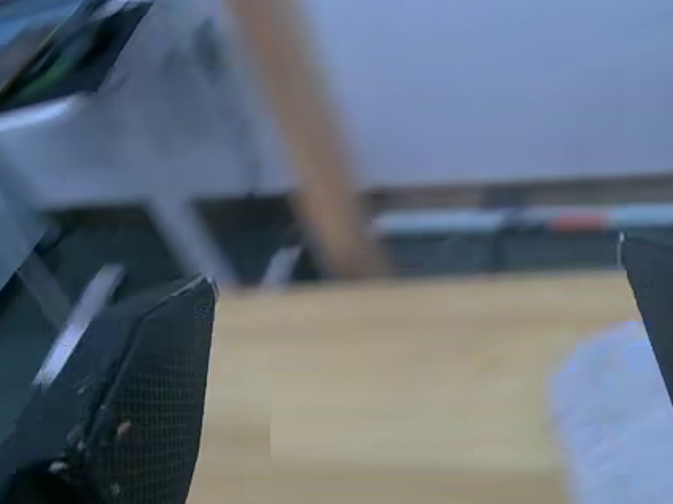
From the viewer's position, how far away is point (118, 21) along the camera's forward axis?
3.043 ft

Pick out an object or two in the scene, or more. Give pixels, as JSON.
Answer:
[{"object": "grey socks", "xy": [659, 420]}]

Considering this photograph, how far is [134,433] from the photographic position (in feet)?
0.242

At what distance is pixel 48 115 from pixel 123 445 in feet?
2.869

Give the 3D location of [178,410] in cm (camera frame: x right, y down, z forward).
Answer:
(-2.1, 2.2, 8.7)

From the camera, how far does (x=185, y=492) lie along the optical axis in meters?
0.086

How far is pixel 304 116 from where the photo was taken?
387mm

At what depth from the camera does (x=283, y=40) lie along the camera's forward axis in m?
0.361

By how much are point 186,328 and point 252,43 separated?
11.33 inches

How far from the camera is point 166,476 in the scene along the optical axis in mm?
80

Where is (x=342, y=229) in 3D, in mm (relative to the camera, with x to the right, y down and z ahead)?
(5, -15, 427)

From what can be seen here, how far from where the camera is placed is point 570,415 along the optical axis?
277mm

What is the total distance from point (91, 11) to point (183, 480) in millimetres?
1047

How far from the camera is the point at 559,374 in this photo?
297mm
